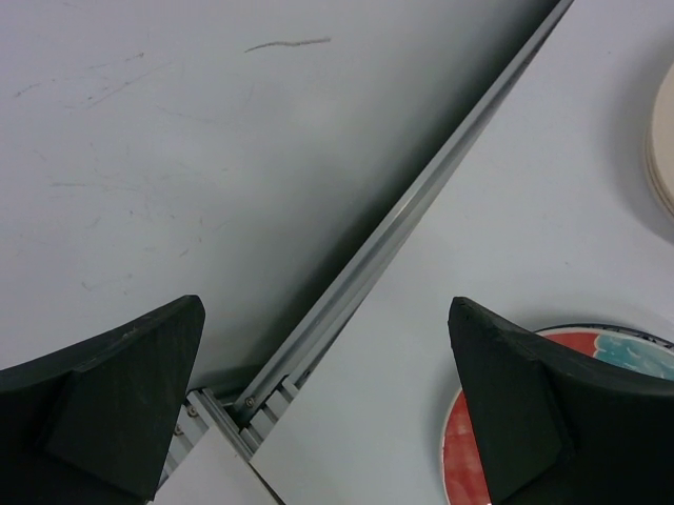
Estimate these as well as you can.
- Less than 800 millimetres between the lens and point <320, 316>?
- yes
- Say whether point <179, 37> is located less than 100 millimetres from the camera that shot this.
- no
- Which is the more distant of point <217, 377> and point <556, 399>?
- point <217, 377>
